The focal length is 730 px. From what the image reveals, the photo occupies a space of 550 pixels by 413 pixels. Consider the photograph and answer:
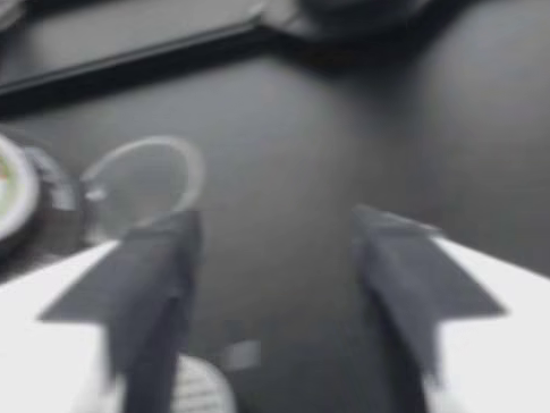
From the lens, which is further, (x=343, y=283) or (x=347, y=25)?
(x=347, y=25)

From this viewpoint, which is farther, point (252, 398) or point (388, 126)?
point (388, 126)

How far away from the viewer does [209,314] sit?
500 mm

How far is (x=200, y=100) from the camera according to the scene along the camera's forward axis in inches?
25.09

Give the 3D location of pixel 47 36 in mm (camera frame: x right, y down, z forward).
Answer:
(-241, -180, 764)

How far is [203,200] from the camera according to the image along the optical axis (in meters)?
0.57

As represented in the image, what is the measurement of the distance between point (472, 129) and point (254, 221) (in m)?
0.17

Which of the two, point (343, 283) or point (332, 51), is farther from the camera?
point (332, 51)

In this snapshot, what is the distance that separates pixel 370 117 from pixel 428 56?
0.08 m

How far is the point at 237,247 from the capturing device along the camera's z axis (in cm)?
52.8

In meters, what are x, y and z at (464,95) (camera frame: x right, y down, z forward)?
(0.146, -0.085, 0.554)

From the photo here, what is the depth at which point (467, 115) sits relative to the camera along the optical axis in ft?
1.78

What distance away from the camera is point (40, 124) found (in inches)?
26.86

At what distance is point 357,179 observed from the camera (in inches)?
21.04

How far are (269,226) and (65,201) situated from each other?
0.909 feet

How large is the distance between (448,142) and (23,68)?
44.9 centimetres

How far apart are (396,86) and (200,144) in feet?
0.55

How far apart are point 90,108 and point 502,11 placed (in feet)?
1.24

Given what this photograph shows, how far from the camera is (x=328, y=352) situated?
459mm

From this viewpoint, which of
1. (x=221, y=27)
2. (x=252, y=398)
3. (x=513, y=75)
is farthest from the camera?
(x=221, y=27)

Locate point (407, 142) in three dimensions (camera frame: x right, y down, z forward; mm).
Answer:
(100, -48, 543)

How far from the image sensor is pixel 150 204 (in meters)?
0.56

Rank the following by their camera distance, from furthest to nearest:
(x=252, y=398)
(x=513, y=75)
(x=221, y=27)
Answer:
1. (x=221, y=27)
2. (x=513, y=75)
3. (x=252, y=398)
